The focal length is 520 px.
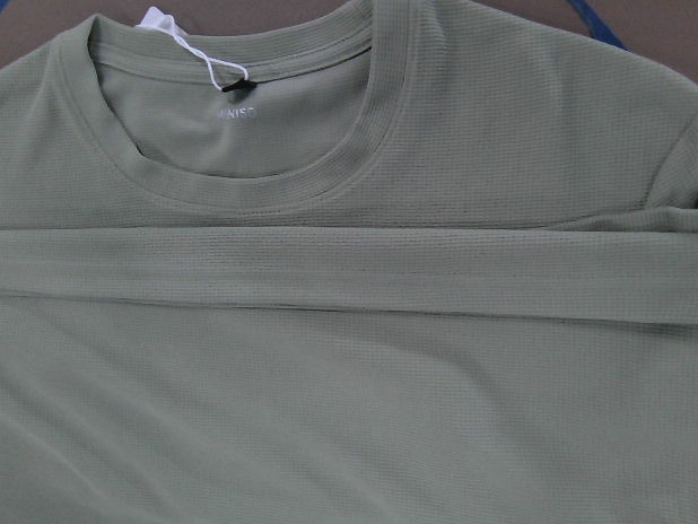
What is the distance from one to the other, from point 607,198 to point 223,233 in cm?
20.8

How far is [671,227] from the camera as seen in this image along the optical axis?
262 mm

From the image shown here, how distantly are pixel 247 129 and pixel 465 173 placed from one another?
12.3cm

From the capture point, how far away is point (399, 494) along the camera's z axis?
0.968 feet

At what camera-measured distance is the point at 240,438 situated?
0.314m

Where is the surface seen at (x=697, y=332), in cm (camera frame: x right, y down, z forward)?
(17.9, 3.6, 26.7)

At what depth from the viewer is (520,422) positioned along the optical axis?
289mm

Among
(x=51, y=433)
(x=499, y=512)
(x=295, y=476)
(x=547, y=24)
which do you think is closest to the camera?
(x=547, y=24)

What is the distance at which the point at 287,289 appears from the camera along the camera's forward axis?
0.301 meters

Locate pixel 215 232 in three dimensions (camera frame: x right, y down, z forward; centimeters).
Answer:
(-7.7, -1.7, 30.2)

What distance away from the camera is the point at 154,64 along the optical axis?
11.74 inches

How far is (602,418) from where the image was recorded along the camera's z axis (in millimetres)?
281

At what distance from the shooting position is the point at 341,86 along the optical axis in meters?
0.281

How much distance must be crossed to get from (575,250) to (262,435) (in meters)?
0.205

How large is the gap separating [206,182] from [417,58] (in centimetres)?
13.5

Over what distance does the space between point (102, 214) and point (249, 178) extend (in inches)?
3.68

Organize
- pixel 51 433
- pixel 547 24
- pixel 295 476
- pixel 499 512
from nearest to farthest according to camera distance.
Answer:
pixel 547 24, pixel 499 512, pixel 295 476, pixel 51 433

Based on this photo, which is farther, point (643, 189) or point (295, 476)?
point (295, 476)

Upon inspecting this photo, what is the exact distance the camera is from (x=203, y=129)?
296mm

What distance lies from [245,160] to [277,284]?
7.2 centimetres

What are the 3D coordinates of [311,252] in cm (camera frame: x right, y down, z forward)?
(-2.1, -0.5, 29.6)

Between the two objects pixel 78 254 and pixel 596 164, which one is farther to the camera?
pixel 78 254

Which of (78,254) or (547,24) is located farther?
(78,254)
